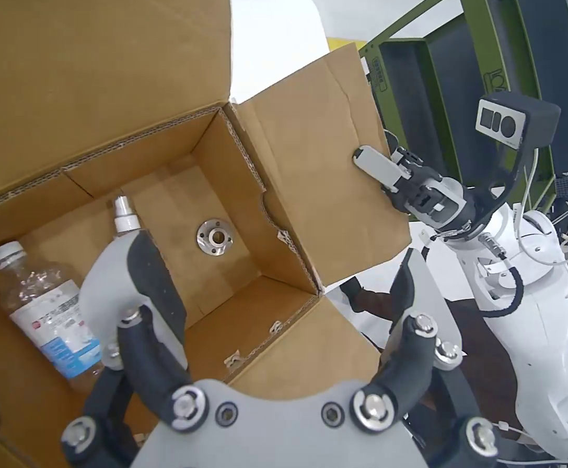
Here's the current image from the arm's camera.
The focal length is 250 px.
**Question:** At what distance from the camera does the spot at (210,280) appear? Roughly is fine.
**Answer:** Roughly 14 in

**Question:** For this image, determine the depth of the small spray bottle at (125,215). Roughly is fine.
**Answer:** Roughly 11 in

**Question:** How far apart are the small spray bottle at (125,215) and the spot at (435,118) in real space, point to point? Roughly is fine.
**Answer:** Roughly 48 in

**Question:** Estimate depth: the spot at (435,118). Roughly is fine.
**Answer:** Roughly 41 in

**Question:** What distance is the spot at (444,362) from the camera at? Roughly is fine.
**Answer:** Roughly 3 in

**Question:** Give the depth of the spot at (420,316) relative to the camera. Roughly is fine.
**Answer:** Roughly 3 in

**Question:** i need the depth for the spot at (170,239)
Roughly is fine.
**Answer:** Roughly 13 in

